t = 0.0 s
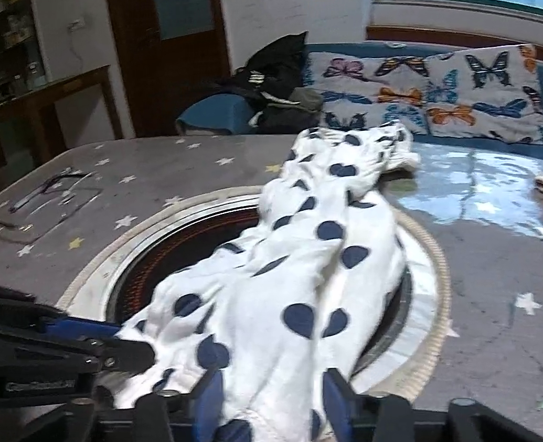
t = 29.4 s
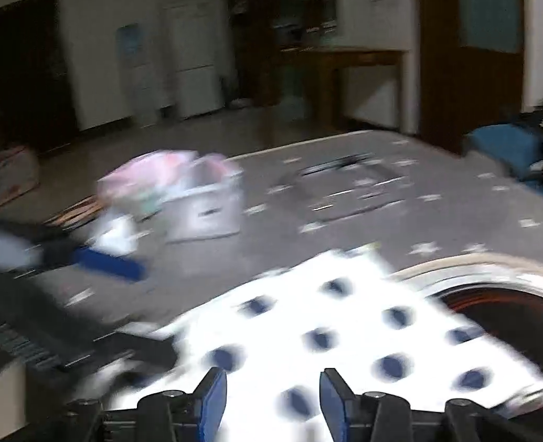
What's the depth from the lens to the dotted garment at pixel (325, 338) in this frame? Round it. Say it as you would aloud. twenty-three centimetres
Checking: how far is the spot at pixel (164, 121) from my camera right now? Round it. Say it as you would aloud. four hundred seventy centimetres
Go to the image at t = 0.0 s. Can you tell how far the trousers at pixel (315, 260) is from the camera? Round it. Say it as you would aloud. twenty-two centimetres
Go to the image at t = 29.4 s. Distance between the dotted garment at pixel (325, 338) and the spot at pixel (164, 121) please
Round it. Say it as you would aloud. four hundred eighty-five centimetres
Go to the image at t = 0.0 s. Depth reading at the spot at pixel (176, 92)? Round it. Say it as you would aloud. two hundred fifty-nine centimetres
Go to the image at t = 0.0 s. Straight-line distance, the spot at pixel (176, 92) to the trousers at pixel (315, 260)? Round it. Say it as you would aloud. two hundred sixty-three centimetres
